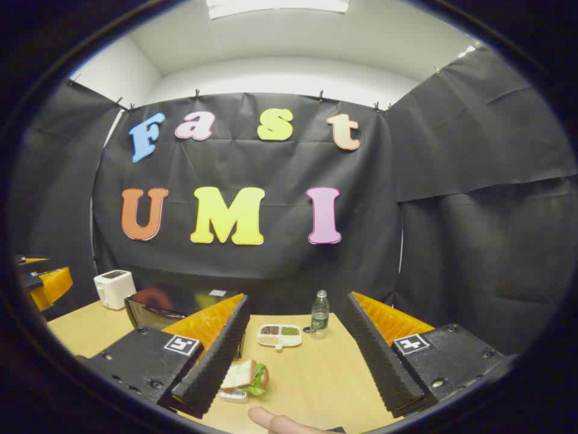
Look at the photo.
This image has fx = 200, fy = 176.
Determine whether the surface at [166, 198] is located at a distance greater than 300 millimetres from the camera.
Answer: Yes
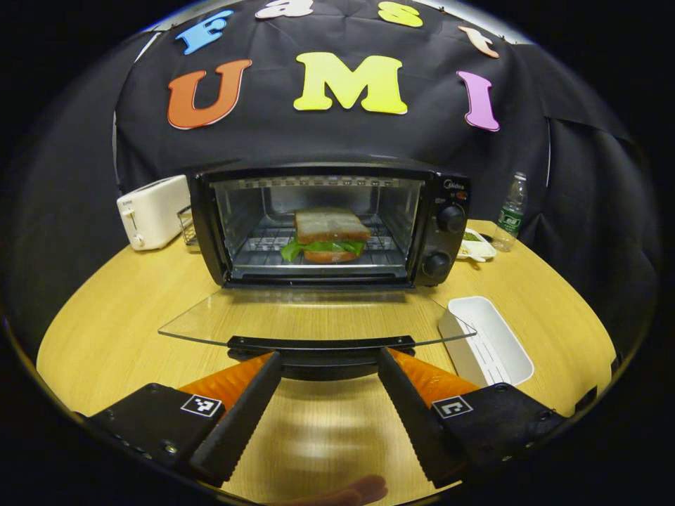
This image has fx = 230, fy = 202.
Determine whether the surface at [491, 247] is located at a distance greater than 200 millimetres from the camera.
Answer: Yes
